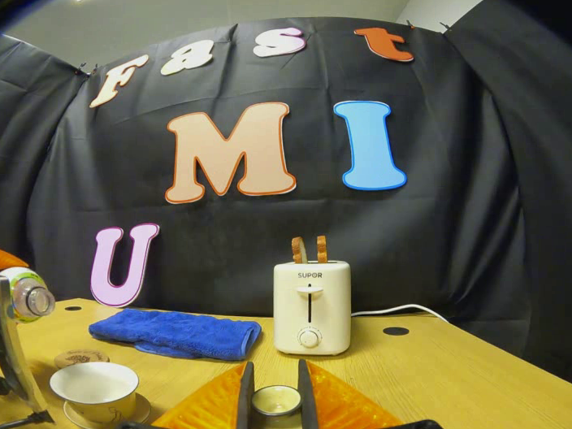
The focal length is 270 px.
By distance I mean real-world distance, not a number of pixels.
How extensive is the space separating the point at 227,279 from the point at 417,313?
54.3cm

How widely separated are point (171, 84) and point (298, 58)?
1.537 ft

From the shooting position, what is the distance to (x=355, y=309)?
613 mm

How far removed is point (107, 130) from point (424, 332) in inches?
48.57

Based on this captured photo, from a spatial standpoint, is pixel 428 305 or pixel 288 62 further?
pixel 288 62

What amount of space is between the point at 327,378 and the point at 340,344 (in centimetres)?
29.8

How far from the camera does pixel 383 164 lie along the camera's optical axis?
2.066ft

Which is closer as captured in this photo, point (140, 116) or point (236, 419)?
point (236, 419)

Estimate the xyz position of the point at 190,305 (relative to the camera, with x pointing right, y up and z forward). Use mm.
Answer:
(-297, -310, 716)

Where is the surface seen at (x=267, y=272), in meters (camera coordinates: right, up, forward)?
(-0.050, -0.180, 0.691)

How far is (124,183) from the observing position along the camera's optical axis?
0.754 m

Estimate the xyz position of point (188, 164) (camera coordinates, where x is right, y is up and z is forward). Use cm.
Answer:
(-28.6, 17.7, 72.8)

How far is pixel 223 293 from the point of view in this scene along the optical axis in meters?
0.709

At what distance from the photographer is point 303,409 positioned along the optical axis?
0.258 feet

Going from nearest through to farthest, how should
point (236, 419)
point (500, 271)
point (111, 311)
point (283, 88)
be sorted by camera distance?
point (236, 419), point (500, 271), point (111, 311), point (283, 88)

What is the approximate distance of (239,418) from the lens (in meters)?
0.068

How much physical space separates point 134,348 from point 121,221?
1.767 feet

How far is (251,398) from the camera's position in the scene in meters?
0.094

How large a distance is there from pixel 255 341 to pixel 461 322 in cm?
52.1

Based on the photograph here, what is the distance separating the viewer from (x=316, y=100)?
0.707 metres

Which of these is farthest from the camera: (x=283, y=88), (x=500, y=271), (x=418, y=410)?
(x=283, y=88)

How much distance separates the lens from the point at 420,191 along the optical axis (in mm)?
594
